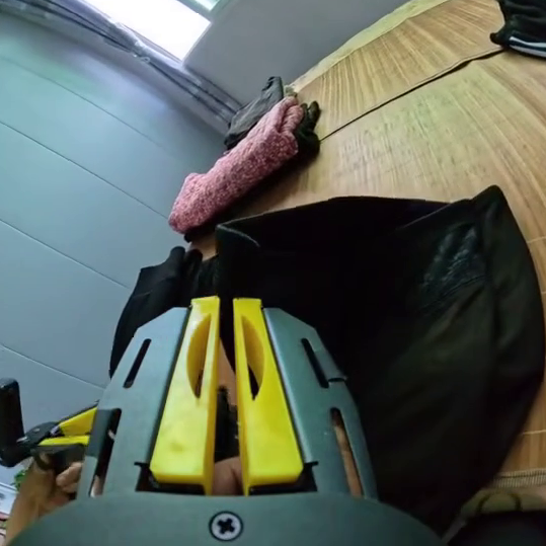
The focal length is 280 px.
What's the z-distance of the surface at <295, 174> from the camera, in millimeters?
Its depth is about 744 millimeters.

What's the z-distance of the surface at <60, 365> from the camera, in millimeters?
Its depth is about 1019 millimeters.

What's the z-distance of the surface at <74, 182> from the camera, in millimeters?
Its depth is about 1324 millimeters.

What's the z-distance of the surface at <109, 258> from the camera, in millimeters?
Its depth is about 1358 millimeters.

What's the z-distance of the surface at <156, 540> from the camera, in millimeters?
Its depth is about 33 millimeters.

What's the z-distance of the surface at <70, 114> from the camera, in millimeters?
Its depth is about 1398 millimeters.

